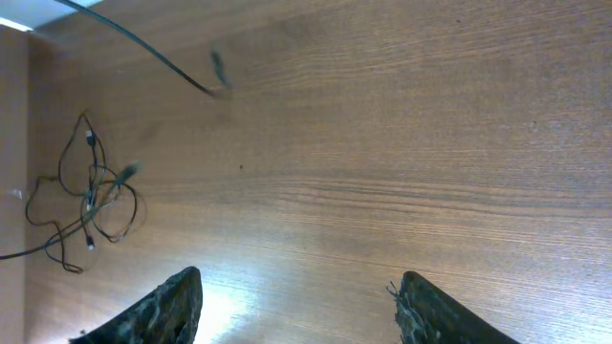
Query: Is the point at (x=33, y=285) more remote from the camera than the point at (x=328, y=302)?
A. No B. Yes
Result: B
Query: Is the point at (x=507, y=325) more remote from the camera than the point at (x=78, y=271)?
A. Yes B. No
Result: B
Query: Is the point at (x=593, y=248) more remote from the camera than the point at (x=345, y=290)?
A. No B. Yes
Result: A
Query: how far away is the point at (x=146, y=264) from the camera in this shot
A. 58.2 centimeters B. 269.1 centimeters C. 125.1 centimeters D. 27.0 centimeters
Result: A
